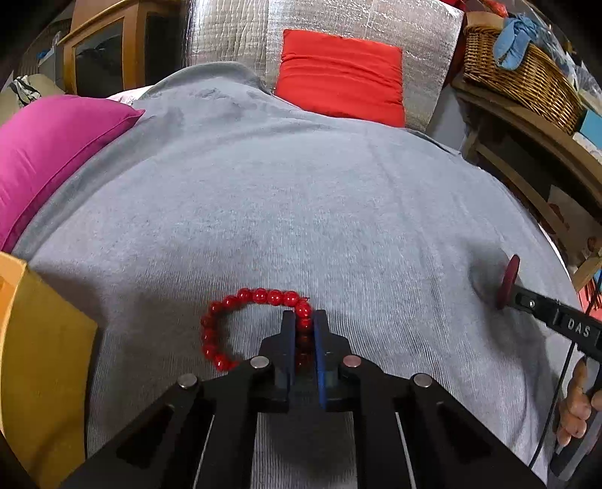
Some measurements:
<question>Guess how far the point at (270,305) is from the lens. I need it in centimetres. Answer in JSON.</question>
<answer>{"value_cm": 13.0}</answer>
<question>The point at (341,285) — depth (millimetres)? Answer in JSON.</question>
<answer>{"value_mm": 142}</answer>
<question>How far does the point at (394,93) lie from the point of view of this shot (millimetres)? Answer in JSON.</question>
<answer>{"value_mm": 531}</answer>
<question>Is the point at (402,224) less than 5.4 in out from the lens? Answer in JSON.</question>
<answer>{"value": false}</answer>
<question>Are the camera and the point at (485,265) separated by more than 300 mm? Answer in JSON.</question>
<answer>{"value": false}</answer>
